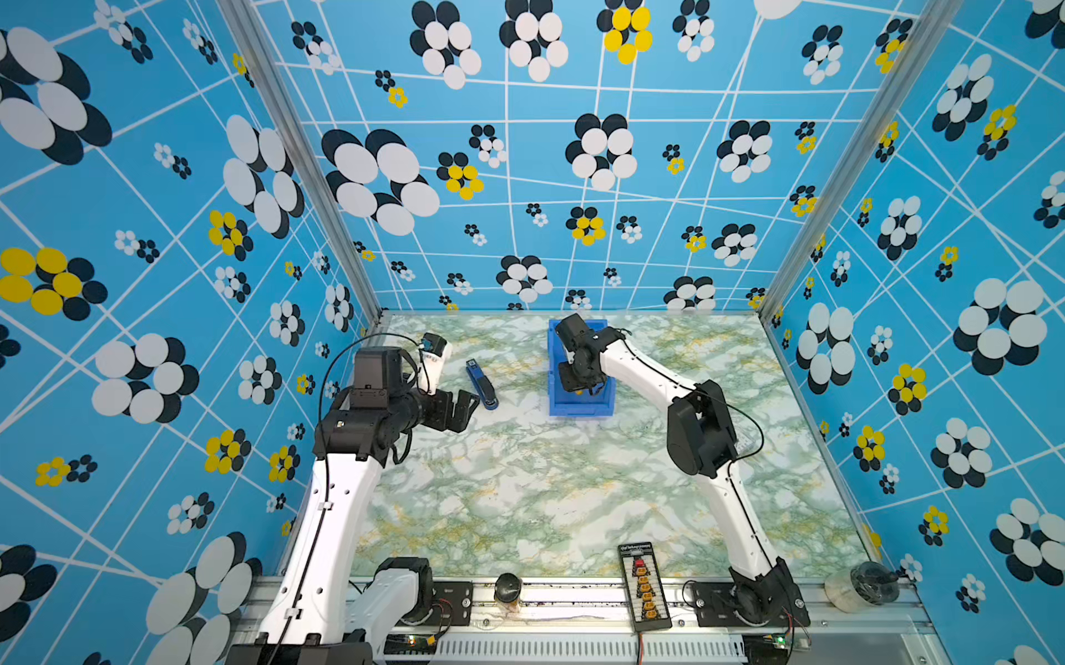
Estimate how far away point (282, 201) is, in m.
0.846
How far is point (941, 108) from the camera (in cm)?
71.3
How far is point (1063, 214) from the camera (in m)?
0.546
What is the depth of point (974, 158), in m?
0.656
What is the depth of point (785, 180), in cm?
95.0
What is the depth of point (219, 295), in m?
0.690
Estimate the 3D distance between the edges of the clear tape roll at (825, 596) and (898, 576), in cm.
14.1
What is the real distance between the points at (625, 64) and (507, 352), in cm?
70.6
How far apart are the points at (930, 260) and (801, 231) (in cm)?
33.5
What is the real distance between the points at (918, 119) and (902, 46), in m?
0.134
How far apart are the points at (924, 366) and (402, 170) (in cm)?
112.5
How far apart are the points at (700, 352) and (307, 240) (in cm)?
102.8
